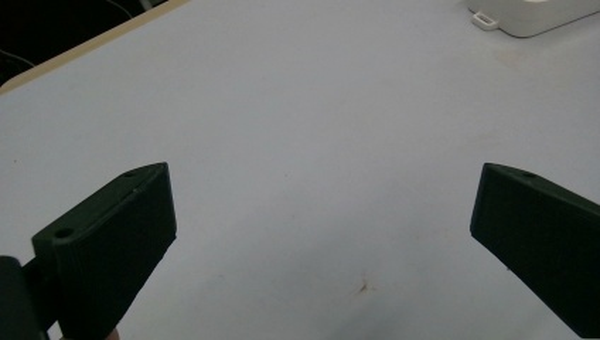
Distance of the spot at (229, 166) from camera < 50 cm? Return a boolean.
True
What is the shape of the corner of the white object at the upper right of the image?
Rounded
Distance of the spot at (201, 68) from the lens? In centimetres, please.
28.7 cm.
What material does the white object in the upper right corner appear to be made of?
It appears to be made of plastic.
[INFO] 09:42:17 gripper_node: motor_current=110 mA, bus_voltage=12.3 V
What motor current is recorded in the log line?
110 mA
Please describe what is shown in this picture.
Two dark gripper fingers are held apart over a mostly bare, pale tabletop with a few small marks, and part of a white object is visible at the upper right.
Give me the range from the camera to the spot at (464, 128). In centimetres, please.
19.1 cm.
